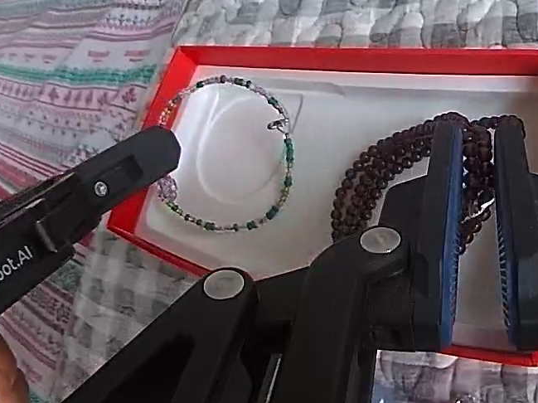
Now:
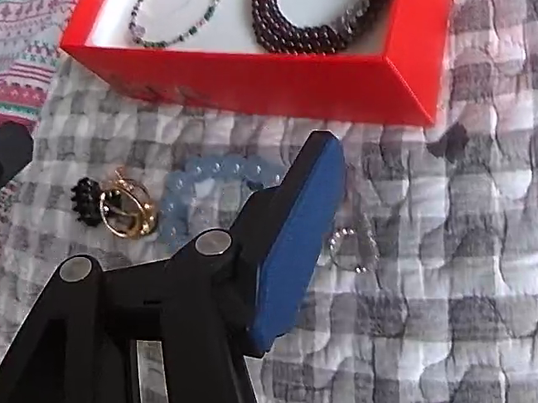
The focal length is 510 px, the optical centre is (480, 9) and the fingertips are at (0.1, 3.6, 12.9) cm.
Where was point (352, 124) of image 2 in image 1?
[467, 360]
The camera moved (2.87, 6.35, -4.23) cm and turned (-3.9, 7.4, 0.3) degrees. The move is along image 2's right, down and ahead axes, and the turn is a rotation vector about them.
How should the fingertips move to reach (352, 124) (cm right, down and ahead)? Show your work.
Same point in image 1: (467, 360)
Lens distortion: too large to triangulate
Estimated depth ~ 20.4 cm
Right of the camera ~ -5.3 cm
Down from the camera ~ 4.8 cm
From the fingertips = (right, down, depth) - fingertips = (-5.3, 4.8, 20.4) - (0.1, 3.6, 12.9) = (-5.4, 1.2, 7.5) cm
Between the fingers? no
